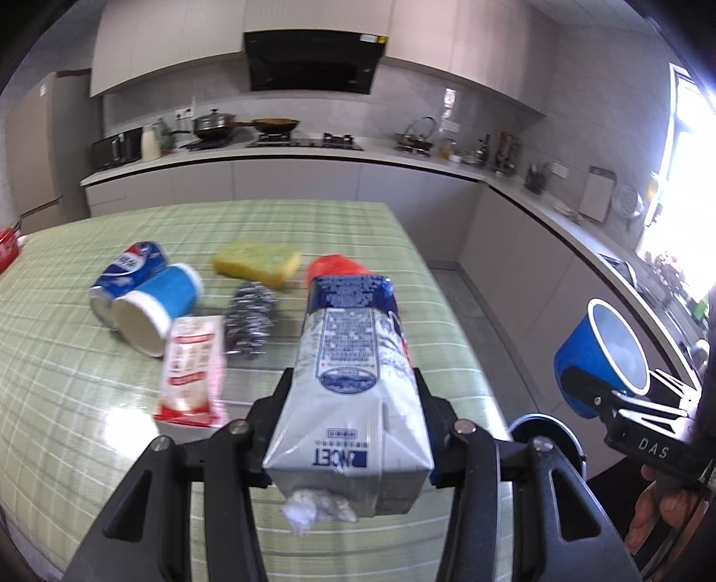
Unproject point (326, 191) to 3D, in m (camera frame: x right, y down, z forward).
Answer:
(-0.138, -0.683, 1.536)

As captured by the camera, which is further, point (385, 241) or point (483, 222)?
point (483, 222)

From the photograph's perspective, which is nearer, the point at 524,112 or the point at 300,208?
the point at 300,208

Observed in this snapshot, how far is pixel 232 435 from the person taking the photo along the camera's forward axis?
0.071 m

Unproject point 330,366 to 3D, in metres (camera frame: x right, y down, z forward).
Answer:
(-0.006, 0.020, 0.089)

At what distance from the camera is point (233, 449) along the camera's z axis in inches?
2.56

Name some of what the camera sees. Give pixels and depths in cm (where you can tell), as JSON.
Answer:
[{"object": "yellow sponge", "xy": [257, 262], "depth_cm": 30.9}, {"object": "Pepsi can", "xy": [130, 269], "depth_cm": 22.4}, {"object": "steel scourer", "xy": [251, 320], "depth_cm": 21.9}, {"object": "green checked table", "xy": [67, 394]}]

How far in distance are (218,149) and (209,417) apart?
5.618 feet

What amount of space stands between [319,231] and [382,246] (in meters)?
0.106

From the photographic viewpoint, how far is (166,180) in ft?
4.269

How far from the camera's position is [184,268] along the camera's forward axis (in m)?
0.243

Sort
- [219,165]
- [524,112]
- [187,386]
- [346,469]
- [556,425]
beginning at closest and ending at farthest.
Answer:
1. [346,469]
2. [187,386]
3. [556,425]
4. [219,165]
5. [524,112]

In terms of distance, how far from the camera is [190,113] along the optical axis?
142.2 cm

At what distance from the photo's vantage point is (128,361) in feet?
0.661

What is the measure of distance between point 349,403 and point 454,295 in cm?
186.6

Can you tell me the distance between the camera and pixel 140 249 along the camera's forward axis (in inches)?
9.67

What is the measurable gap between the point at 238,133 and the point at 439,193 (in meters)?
1.503

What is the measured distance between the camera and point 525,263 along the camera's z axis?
1.258 meters
